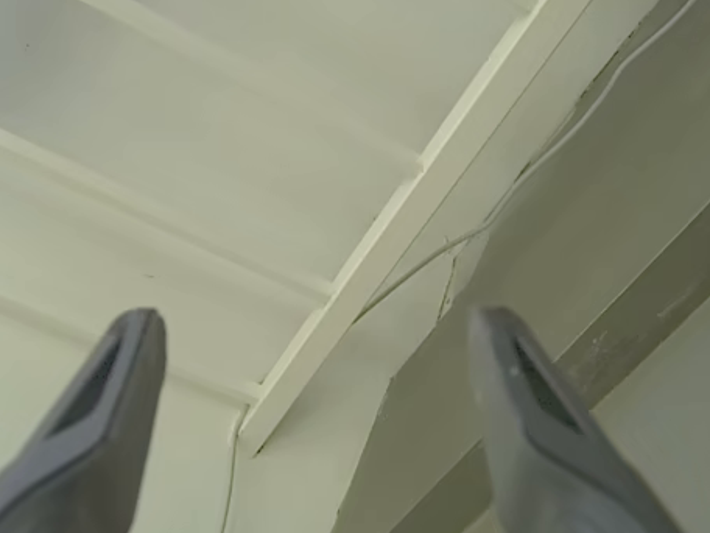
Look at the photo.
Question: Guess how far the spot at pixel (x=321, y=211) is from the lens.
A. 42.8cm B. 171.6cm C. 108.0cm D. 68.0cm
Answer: C.

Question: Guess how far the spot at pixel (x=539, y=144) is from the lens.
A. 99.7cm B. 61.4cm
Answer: A.

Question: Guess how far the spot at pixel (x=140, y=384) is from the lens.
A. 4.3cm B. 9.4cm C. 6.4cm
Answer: B.

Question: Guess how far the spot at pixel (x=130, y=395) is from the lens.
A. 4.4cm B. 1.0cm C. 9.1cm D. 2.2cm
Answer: C.

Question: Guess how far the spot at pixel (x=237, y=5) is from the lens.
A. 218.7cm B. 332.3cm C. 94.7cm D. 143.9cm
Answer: C.

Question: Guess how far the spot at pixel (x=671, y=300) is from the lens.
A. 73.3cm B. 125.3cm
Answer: A.

